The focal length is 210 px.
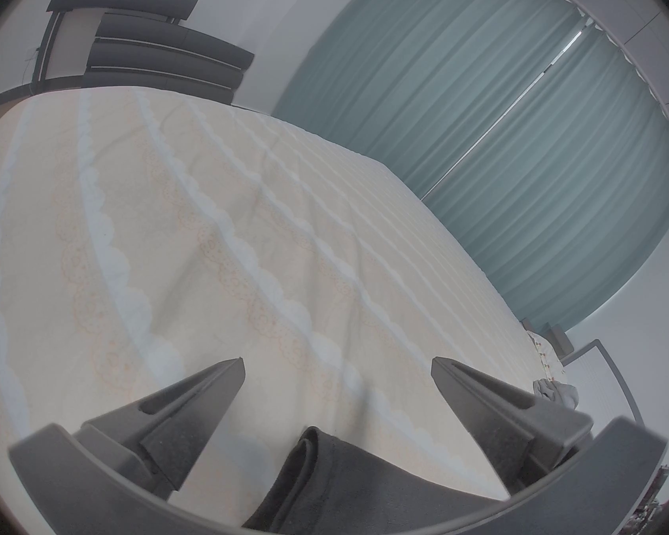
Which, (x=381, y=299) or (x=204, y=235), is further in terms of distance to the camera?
(x=381, y=299)

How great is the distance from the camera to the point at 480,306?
0.469 metres

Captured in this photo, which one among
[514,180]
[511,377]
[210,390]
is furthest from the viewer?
[514,180]

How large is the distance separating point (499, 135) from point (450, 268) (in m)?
1.292

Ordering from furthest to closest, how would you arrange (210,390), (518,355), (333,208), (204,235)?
1. (518,355)
2. (333,208)
3. (204,235)
4. (210,390)

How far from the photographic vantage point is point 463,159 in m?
1.153

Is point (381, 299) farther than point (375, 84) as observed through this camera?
No

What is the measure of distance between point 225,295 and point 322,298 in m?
0.070

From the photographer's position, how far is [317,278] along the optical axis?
164mm

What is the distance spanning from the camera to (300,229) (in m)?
0.191

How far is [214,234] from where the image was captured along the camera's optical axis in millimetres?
127

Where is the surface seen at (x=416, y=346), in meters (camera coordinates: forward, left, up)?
(0.189, -0.081, -0.080)

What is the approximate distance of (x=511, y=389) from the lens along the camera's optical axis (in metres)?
0.046

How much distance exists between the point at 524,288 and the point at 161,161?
195.5 centimetres

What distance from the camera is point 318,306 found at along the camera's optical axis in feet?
0.482

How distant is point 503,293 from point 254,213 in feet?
5.955

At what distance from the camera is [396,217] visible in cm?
44.4

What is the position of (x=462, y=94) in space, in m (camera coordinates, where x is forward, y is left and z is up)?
(0.978, -0.875, 1.188)

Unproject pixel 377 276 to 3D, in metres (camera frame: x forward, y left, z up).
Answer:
(0.226, -0.048, -0.010)

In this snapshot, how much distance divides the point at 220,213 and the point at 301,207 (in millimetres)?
97

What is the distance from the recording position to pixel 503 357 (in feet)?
1.167

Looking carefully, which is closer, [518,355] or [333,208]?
[333,208]

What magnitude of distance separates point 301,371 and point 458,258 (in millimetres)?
773
